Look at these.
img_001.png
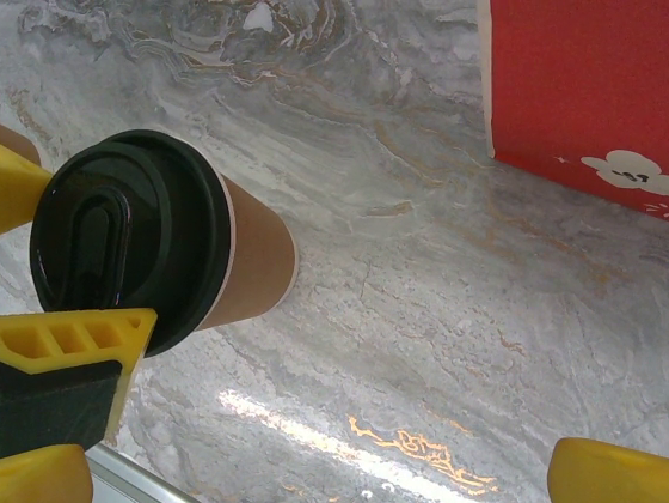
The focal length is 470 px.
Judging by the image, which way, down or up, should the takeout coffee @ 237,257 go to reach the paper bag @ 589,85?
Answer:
up
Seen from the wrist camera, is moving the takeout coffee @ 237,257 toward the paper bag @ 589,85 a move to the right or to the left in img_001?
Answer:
right
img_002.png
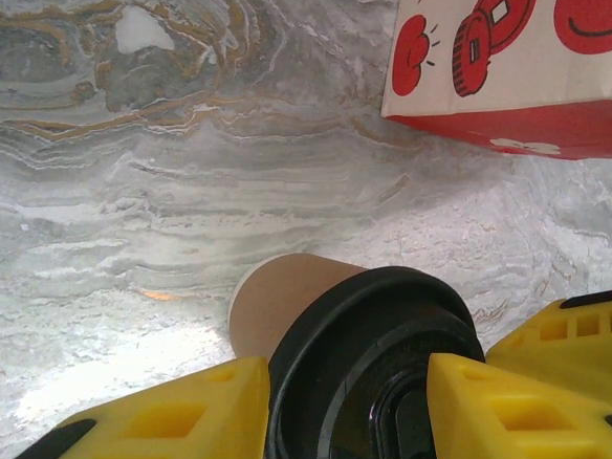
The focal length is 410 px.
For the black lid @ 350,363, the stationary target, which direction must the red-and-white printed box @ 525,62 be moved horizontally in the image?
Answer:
left
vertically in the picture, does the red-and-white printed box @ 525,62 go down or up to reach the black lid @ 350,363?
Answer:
down
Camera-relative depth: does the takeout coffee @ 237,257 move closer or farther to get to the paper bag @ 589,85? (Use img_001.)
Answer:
closer
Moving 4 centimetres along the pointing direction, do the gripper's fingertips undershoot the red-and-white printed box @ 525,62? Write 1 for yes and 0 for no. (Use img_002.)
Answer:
1
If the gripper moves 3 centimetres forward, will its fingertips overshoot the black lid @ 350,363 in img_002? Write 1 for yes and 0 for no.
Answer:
1
